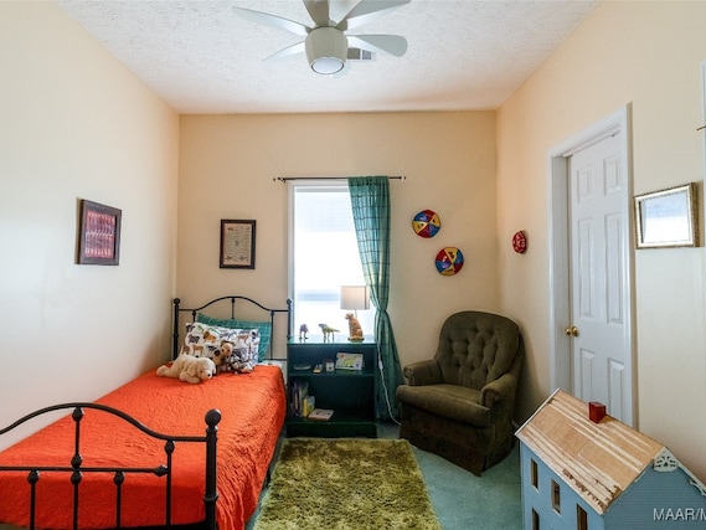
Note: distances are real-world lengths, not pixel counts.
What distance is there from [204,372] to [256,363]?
0.55 meters

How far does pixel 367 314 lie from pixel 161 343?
1907 mm

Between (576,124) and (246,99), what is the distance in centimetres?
257

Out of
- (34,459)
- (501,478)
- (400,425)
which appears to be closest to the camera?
(34,459)

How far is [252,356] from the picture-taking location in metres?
3.02

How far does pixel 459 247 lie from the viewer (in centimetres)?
354

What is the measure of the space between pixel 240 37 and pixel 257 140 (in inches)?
48.1

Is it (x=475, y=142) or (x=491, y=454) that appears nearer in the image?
(x=491, y=454)

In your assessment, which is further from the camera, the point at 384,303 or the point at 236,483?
the point at 384,303

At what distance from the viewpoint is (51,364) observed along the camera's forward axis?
6.58 feet

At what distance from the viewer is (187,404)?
7.23ft

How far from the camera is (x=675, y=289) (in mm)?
1670

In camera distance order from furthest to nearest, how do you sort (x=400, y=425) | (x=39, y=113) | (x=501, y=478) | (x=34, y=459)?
1. (x=400, y=425)
2. (x=501, y=478)
3. (x=39, y=113)
4. (x=34, y=459)

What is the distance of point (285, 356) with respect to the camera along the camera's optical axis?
349 cm

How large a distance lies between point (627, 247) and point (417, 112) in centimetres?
227

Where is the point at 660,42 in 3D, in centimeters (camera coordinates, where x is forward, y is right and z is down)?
(174, 139, -101)

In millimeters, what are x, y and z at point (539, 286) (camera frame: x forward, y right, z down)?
(2846, 1392, 159)

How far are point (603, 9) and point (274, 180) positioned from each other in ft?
8.66

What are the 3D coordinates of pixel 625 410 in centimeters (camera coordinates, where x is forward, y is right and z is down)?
(199, 141, 75)

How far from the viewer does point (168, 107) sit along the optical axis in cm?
334

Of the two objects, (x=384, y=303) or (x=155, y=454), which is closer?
(x=155, y=454)

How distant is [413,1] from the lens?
6.92 ft

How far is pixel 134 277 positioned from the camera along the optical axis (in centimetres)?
285
